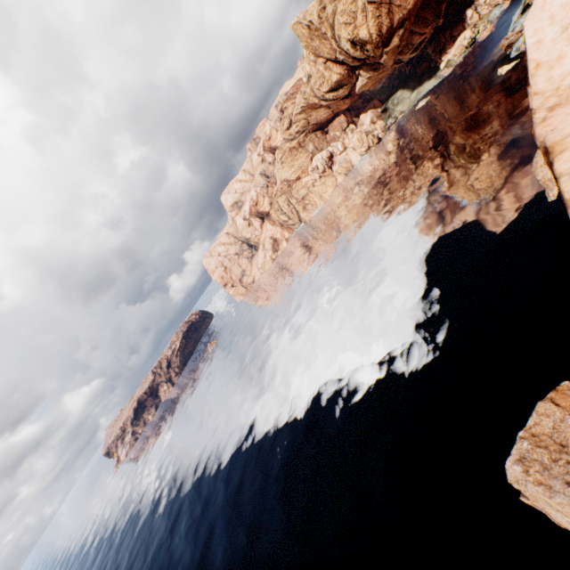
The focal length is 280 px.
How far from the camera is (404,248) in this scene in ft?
162

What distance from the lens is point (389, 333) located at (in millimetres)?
40000

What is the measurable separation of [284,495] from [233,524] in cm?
1273

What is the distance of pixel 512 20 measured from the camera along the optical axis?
6888cm

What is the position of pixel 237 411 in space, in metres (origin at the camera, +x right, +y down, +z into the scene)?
(-11.37, 30.07, 68.00)

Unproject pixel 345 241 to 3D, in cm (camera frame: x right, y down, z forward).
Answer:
(1574, -1131, 7462)

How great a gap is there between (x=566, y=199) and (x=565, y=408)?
14496 mm

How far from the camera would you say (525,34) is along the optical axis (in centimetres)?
1862

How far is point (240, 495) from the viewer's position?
153 ft

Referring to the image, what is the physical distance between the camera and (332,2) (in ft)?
253

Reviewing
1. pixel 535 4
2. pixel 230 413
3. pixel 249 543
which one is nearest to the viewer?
pixel 535 4

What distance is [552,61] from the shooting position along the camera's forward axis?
18094mm

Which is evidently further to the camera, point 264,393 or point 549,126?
point 264,393

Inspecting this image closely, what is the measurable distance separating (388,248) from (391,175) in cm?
3185

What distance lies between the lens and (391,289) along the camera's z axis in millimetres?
45562

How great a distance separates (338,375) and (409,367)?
1269 cm

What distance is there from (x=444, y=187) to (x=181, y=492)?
86242 millimetres

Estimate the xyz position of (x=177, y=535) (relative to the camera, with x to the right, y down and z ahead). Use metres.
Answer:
(-21.26, 49.67, 56.47)

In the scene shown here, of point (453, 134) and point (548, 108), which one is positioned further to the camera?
point (453, 134)

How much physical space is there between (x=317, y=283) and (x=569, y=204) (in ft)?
180

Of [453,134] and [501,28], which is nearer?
[453,134]

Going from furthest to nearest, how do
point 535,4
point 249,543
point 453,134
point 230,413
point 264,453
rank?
point 230,413, point 453,134, point 264,453, point 249,543, point 535,4

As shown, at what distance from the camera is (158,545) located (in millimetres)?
60625
